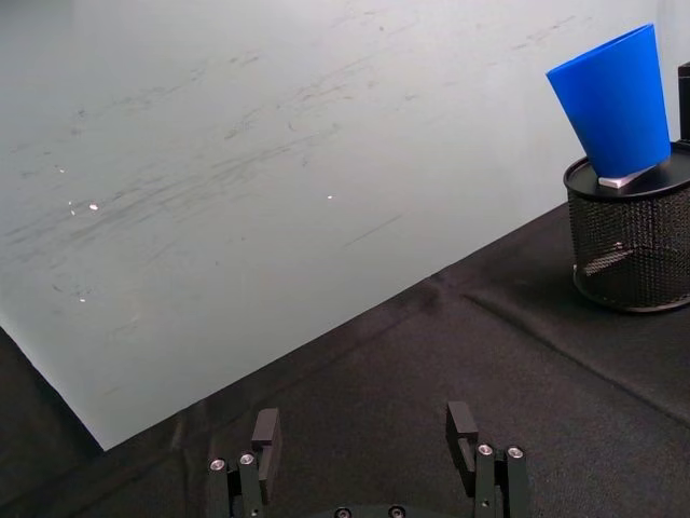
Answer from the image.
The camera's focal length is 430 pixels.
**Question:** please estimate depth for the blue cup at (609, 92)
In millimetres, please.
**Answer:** Approx. 259 mm.

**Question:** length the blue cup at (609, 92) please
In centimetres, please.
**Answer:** Approx. 8.4 cm.

